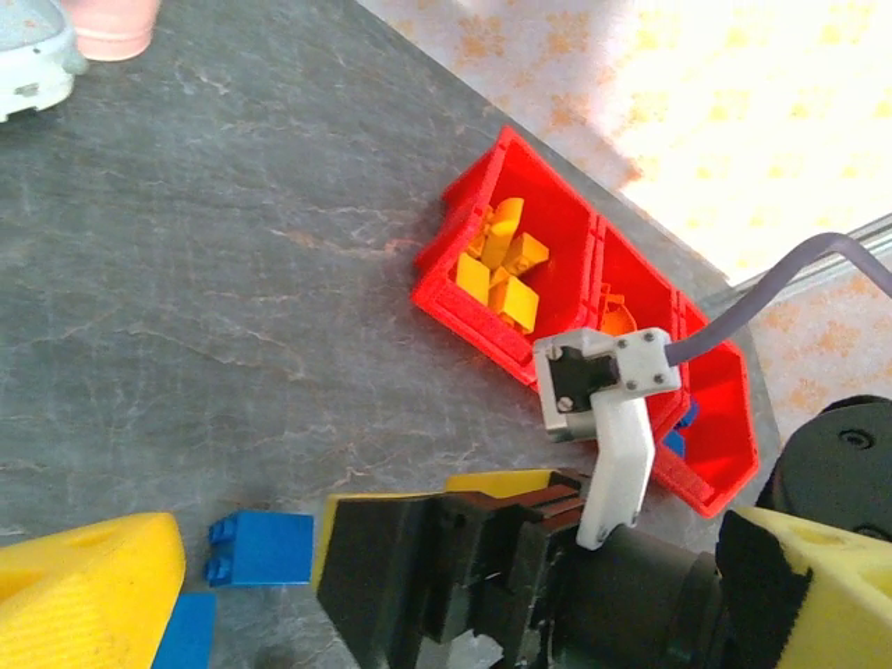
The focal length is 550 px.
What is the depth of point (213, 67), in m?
0.391
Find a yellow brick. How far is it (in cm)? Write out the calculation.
Location: (512, 298)
Endpoints: (495, 286), (535, 317)
Span in the image = √((535 - 495)² + (317 - 286)²) = 51 px
True span ≈ 3.9 cm
Distance = focal length · true span / span in the image = 550 · 3.9 / 51 = 42.1 cm
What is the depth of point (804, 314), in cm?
85.5
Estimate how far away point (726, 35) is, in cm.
58.1
